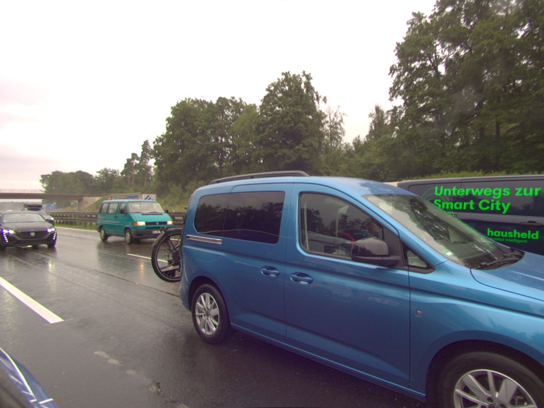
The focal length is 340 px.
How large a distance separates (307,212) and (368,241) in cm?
95

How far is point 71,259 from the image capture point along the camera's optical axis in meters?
10.5

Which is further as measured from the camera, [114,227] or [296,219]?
[114,227]

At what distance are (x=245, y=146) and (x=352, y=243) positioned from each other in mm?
62923

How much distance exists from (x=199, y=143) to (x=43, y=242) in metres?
68.4

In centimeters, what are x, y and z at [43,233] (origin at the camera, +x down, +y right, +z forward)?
(110, -895, 1375)

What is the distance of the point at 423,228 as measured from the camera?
3.64 m

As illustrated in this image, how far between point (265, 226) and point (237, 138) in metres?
75.1

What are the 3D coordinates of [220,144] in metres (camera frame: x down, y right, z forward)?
(-13.08, -11.52, 77.35)

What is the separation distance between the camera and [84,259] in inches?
408

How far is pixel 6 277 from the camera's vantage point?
25.5 ft

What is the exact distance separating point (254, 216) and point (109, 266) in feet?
47.4

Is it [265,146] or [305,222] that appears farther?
[265,146]

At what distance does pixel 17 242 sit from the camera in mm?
13192

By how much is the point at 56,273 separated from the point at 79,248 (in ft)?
21.4

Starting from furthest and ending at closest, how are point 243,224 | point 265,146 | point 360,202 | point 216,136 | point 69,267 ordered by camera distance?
point 216,136 → point 265,146 → point 69,267 → point 243,224 → point 360,202

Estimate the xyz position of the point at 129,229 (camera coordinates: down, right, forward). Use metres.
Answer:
(1.03, -5.91, 14.40)

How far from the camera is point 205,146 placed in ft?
247

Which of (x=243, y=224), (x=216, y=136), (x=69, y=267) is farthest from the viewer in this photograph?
(x=216, y=136)

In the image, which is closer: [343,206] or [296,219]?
[343,206]

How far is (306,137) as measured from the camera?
61888 mm

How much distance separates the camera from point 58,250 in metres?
13.3

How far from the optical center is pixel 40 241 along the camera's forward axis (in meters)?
13.7
